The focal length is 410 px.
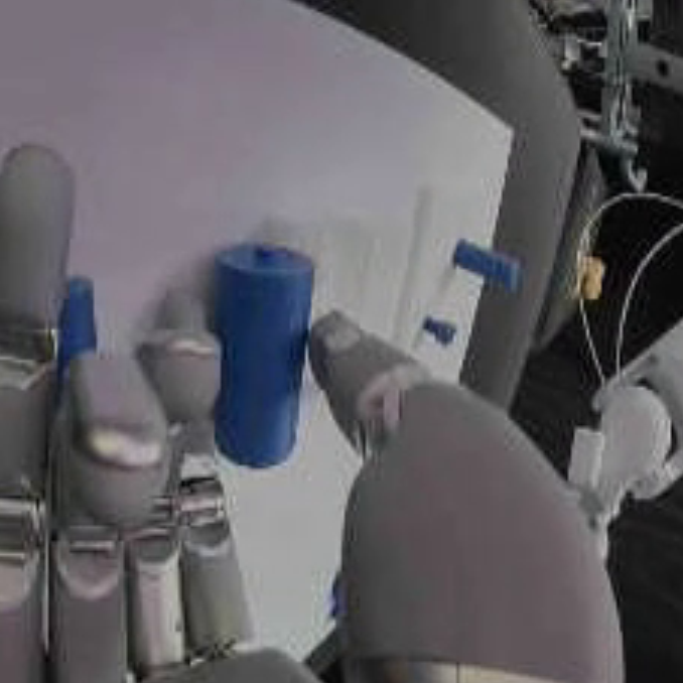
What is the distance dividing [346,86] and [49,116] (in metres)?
0.118

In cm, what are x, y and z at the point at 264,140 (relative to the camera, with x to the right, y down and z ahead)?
(-2.5, -5.8, 13.9)

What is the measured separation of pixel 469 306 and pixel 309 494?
0.206 meters

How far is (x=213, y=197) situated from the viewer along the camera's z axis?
0.421ft

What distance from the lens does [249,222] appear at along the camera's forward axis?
14.3 centimetres

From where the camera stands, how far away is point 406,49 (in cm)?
19.4

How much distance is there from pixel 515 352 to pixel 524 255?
177 millimetres

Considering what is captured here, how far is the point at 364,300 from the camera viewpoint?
0.217 meters

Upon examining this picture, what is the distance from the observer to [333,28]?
5.92 inches

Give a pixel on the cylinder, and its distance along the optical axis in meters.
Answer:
(261,349), 0.126 meters

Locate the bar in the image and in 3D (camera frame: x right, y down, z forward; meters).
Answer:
[77,321], at (-0.064, -0.006, 0.086)

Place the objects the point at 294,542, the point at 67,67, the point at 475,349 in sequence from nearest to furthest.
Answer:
the point at 67,67 < the point at 294,542 < the point at 475,349

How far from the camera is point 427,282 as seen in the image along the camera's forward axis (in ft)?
0.868

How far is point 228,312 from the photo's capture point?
0.124 m

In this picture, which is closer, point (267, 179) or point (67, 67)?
point (67, 67)

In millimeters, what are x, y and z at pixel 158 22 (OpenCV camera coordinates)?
(-47, -74, 96)

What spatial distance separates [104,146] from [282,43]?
7.1cm

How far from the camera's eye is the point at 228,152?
12.8 cm

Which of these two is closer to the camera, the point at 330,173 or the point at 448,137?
the point at 330,173
